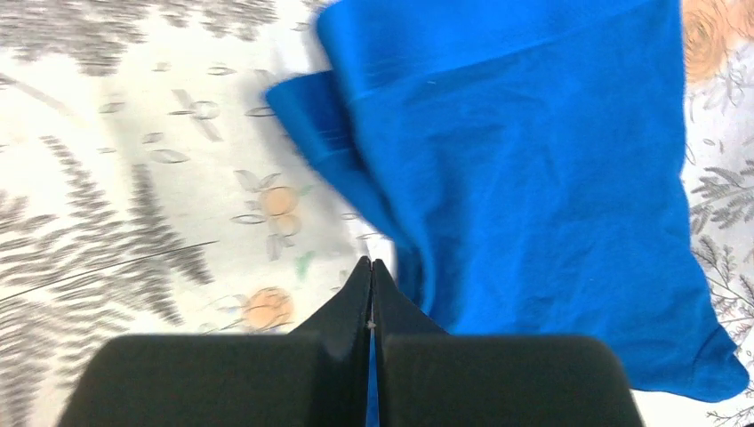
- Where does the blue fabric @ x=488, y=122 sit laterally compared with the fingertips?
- right by 45mm
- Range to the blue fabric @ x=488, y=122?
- about 149mm
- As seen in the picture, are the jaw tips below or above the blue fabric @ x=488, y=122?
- below
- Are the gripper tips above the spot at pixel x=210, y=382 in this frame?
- yes
